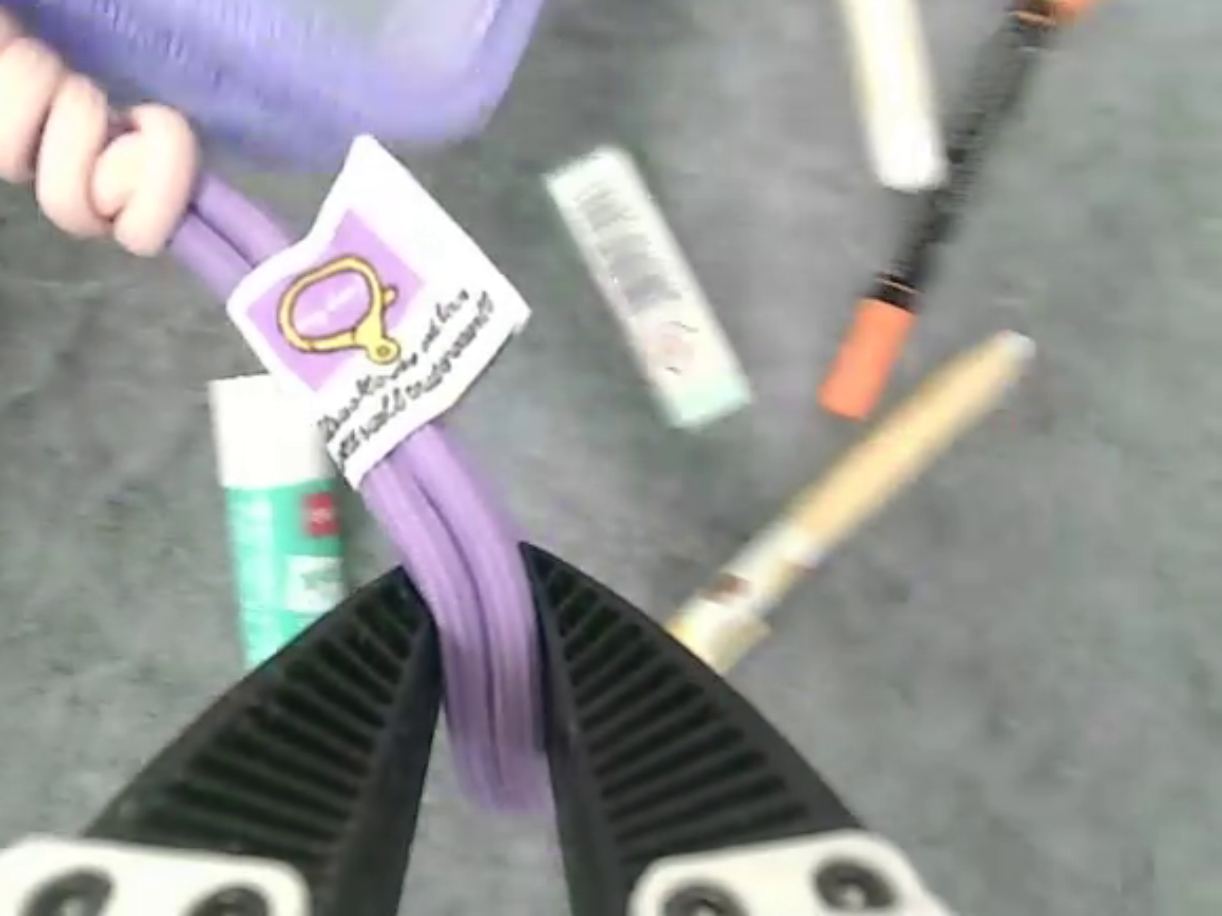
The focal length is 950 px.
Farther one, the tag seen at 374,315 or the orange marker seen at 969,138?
orange marker
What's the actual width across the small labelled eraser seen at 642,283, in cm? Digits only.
1.8
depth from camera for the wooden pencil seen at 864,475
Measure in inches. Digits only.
8.3
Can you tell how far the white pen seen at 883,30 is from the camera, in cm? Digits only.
20.5
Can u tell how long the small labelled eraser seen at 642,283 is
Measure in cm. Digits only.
6.0
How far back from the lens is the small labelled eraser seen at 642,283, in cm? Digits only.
19.1
